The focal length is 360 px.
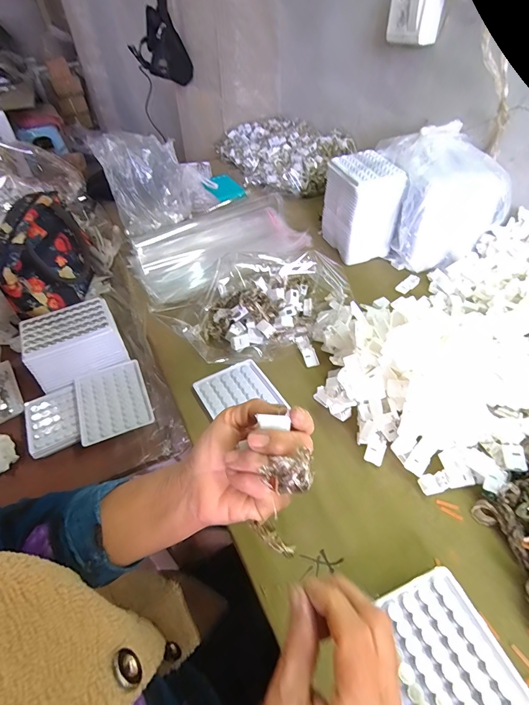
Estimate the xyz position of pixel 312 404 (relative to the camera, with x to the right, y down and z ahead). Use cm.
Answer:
(6.5, 7.0, 48.0)

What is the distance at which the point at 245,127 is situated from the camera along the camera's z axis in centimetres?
104.8

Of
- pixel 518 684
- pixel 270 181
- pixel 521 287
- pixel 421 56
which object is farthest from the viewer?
pixel 270 181

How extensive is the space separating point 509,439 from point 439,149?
0.473 metres

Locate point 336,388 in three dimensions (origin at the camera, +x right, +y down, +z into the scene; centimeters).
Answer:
(9.2, 4.6, 45.7)

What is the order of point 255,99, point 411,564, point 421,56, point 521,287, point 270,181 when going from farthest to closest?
point 255,99
point 270,181
point 421,56
point 521,287
point 411,564

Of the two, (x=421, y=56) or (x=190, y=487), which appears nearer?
(x=190, y=487)

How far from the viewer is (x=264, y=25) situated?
1020 millimetres

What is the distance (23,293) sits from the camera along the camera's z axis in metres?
0.548

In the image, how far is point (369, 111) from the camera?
0.847m

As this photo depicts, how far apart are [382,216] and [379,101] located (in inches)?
14.52

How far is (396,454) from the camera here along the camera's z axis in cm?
40.4

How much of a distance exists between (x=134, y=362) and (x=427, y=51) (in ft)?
2.527

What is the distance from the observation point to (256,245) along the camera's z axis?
75.7 cm

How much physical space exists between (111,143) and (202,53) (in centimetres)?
56.5

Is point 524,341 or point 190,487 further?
point 524,341

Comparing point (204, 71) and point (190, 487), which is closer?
point (190, 487)

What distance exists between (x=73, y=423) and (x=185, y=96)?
1.180 m

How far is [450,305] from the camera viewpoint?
1.919 ft

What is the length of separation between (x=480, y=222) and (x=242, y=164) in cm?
64.5

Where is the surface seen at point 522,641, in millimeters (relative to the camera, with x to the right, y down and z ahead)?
(217, 244, 302)

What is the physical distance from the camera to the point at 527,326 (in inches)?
20.47

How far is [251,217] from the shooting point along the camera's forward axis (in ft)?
2.582
